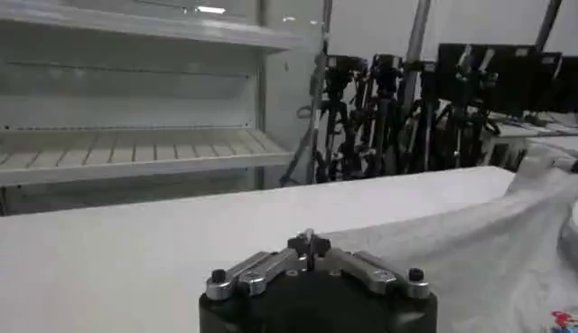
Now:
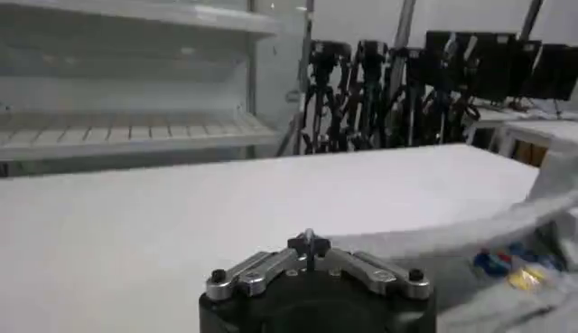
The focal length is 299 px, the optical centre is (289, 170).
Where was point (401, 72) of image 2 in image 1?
[415, 87]
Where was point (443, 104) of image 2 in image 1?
[460, 119]
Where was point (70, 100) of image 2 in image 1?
[73, 119]
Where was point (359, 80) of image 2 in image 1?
[374, 95]
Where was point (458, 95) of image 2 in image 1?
[474, 109]
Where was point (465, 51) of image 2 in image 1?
[481, 64]
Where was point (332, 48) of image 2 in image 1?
[347, 63]
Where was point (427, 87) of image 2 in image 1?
[442, 101]
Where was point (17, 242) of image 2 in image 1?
out of view
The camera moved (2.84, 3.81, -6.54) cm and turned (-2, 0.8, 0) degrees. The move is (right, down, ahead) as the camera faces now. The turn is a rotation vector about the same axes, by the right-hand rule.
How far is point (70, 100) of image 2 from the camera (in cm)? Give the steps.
Same point in image 1: (73, 119)
Lens distortion: small
With the camera's turn undone = (73, 119) rotated by (2, -0.8, 0) degrees = (65, 108)
Shift in y = 108 - 100 = 8 px, too small to triangulate
Estimated depth ≈ 107.6 cm
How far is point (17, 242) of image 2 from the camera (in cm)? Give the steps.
Same point in image 1: out of view, so can't triangulate
Estimated depth ≈ 34.2 cm
